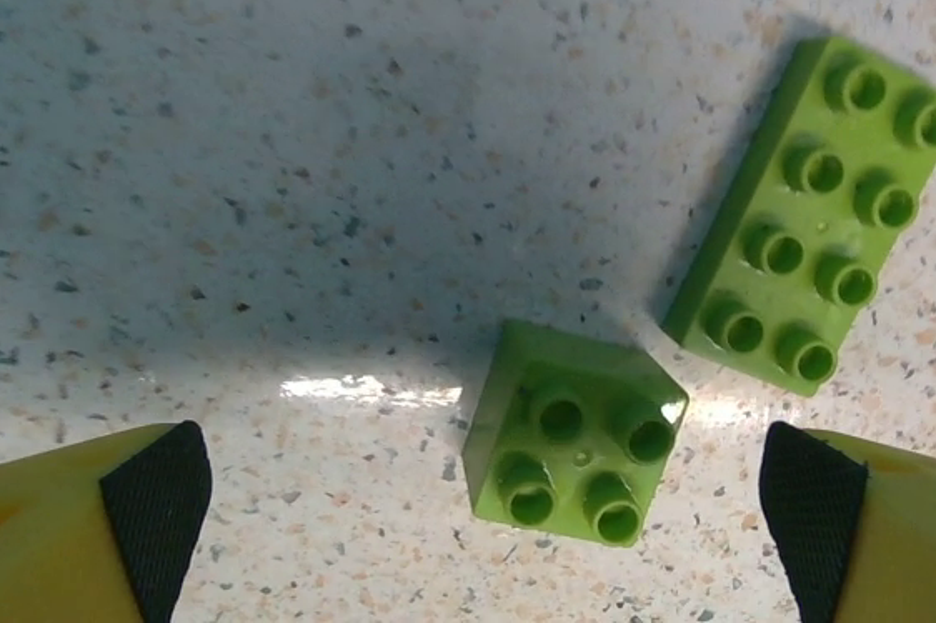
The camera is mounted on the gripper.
Prompt: what side of the small yellow-green lego seen at x=577, y=453 is the gripper on, horizontally speaking, in this image?
Response: left

Prompt: In terms of the image's left and right, which way does the small yellow-green lego seen at x=577, y=453 go to reach the longer yellow-green lego seen at x=820, y=217?
Response: right

Prompt: In the image, should the small yellow-green lego seen at x=577, y=453 move up or down to reach the longer yellow-green lego seen at x=820, y=217?
Response: up

